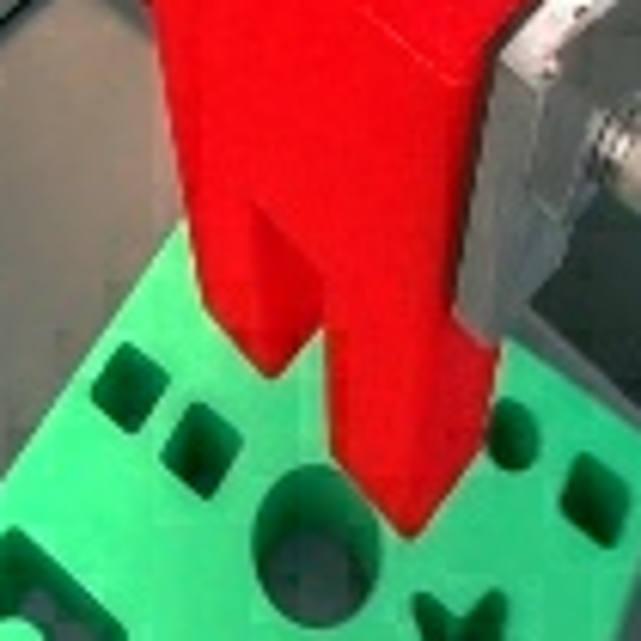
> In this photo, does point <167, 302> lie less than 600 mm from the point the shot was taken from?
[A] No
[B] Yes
B
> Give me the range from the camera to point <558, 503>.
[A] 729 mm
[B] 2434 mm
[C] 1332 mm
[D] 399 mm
D
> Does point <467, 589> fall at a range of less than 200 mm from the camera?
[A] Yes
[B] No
B
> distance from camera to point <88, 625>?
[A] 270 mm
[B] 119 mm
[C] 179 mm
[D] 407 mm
D
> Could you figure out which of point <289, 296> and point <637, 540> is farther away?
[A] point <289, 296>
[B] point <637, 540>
B
